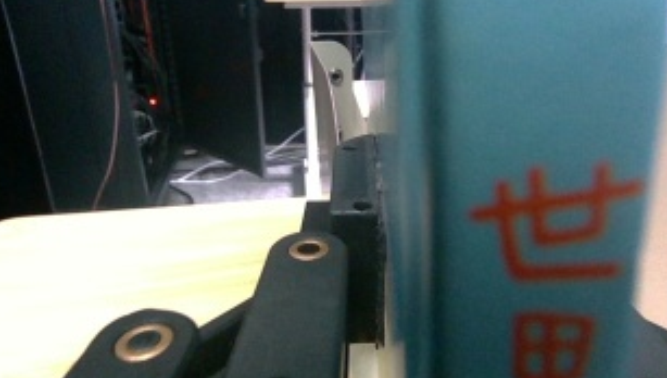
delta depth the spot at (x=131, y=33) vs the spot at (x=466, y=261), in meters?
1.76m
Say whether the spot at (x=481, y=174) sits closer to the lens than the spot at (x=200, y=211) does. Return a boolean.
true
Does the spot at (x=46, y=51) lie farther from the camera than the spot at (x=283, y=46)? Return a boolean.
false
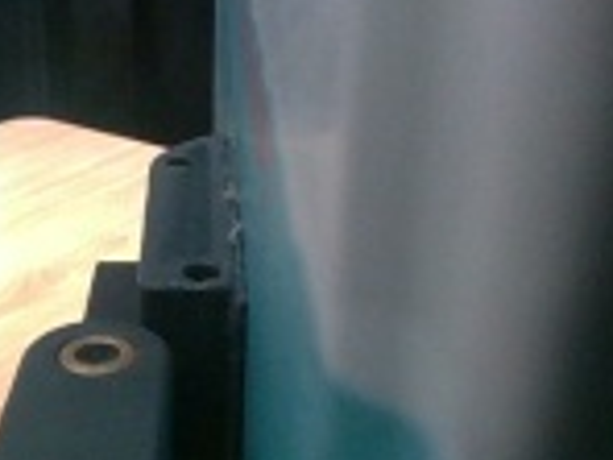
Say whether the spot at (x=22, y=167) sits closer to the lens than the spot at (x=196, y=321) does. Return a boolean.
false
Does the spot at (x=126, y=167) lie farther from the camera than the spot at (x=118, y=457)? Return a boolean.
true
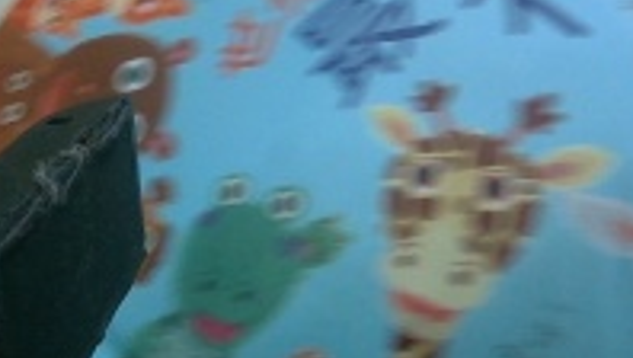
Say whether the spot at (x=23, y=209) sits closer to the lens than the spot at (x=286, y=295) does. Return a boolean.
true
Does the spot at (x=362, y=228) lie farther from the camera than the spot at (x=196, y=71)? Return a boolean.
false
